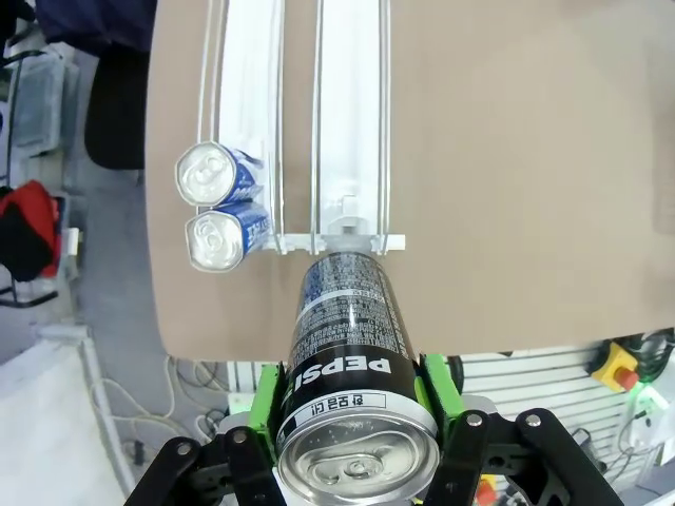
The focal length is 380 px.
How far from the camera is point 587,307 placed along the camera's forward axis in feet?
1.53

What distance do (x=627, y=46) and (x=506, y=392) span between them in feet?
2.09

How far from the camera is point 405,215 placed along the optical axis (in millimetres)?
434

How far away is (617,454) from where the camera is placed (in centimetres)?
69.6

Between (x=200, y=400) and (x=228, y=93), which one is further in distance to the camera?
(x=200, y=400)

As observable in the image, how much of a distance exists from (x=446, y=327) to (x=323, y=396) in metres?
0.38

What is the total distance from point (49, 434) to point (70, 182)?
3.424ft

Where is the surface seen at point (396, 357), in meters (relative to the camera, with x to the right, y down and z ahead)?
(0.017, 0.029, 0.128)

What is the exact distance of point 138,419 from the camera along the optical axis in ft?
4.86

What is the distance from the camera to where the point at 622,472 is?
71.7 centimetres

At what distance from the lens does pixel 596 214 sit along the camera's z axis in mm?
441

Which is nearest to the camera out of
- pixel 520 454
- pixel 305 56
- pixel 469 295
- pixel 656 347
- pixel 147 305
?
pixel 520 454

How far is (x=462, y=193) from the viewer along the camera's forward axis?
43.0 cm

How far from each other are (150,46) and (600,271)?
3.494 feet

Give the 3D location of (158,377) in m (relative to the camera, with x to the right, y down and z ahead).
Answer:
(-0.790, 0.444, 1.444)

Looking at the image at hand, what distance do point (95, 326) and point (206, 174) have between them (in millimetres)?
1507

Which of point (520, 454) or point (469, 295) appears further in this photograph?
point (469, 295)

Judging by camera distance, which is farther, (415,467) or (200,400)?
(200,400)

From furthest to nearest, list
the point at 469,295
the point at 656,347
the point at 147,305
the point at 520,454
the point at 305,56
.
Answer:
the point at 147,305 > the point at 656,347 > the point at 469,295 > the point at 305,56 > the point at 520,454

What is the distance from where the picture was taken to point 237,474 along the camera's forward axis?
8.6 cm

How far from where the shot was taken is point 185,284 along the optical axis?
0.44 metres

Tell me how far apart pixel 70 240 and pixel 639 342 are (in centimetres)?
178.9

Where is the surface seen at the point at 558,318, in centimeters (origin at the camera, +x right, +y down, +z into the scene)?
(29.5, 6.3, 46.9)
